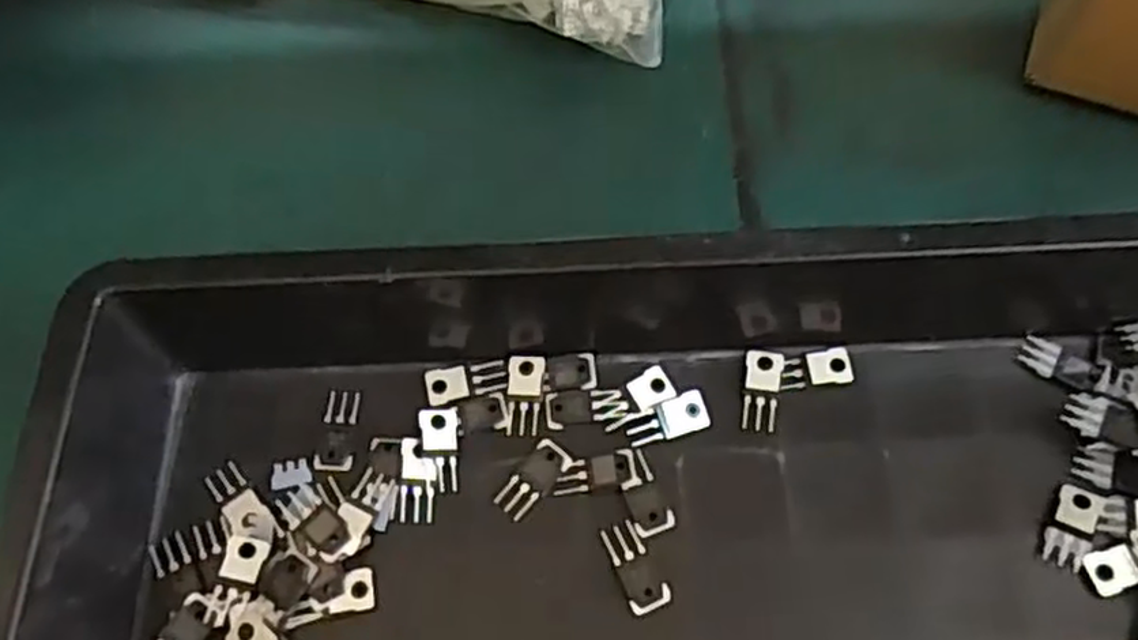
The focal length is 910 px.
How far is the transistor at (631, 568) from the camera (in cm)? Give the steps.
Endpoints: (618, 522), (655, 610)
Actual size ≈ 3.7 cm
Apparent size = √((655 − 618)² + (610 − 522)²) = 95 px
Distance from the camera = focal length × actual size / apparent size = 910 × 3.7 / 95 = 35.4 cm
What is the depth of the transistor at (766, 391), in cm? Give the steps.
Endpoints: (766, 351), (756, 431)
Actual size ≈ 3.4 cm
Apparent size = √((766 − 756)² + (431 − 351)²) = 81 px
Distance from the camera = focal length × actual size / apparent size = 910 × 3.4 / 81 = 38.2 cm
